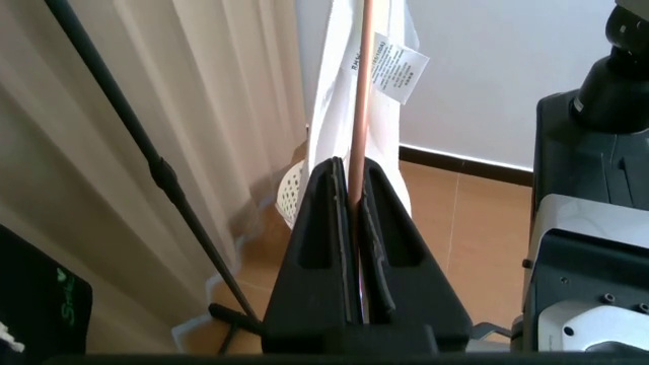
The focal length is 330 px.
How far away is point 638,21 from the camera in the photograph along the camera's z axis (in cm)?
32.3

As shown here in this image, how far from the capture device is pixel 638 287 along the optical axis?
0.32 metres

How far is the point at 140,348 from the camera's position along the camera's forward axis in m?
0.92

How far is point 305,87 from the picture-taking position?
149.0cm
